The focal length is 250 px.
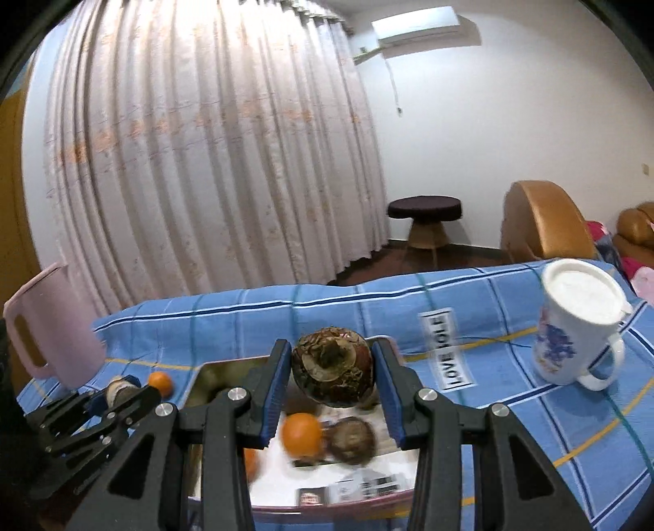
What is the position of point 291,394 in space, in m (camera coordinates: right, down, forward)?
(-0.032, 0.096, 0.196)

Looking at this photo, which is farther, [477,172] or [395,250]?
[395,250]

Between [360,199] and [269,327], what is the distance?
1.94 m

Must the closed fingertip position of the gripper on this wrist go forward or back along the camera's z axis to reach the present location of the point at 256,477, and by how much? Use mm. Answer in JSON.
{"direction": "forward", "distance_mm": 24}

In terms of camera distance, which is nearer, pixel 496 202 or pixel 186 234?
pixel 186 234

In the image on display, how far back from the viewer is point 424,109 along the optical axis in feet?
5.72

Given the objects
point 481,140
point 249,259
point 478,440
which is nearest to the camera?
point 478,440

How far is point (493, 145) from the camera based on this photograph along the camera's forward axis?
156.3 cm

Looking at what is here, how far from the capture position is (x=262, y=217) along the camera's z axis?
1284mm

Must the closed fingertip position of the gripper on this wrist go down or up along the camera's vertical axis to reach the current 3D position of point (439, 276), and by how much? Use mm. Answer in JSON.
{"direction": "up", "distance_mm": 43}

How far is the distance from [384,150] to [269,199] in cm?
147.3

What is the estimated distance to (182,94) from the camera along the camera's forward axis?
31.72 inches

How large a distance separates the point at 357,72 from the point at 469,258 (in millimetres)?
1988

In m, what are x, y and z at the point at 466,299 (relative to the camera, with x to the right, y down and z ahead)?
(0.149, 0.020, 0.244)

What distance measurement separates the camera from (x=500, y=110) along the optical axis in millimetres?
1361

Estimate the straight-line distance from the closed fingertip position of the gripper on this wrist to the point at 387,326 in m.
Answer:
0.14

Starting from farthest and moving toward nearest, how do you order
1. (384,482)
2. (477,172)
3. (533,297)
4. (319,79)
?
(477,172)
(319,79)
(533,297)
(384,482)

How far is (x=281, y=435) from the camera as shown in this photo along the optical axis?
167mm

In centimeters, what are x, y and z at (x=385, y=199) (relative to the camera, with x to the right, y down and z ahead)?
(55.5, -81.5, 234.9)

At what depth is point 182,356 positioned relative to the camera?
299 mm

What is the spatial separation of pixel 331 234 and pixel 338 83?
1310 millimetres

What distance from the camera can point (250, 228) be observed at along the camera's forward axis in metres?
1.29

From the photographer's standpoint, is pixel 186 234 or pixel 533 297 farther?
pixel 186 234

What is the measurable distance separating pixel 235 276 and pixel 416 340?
1.15m

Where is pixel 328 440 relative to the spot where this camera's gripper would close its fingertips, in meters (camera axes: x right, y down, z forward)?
(-0.002, 0.085, 0.036)

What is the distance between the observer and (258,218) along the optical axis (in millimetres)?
1288

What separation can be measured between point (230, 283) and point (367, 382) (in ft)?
4.10
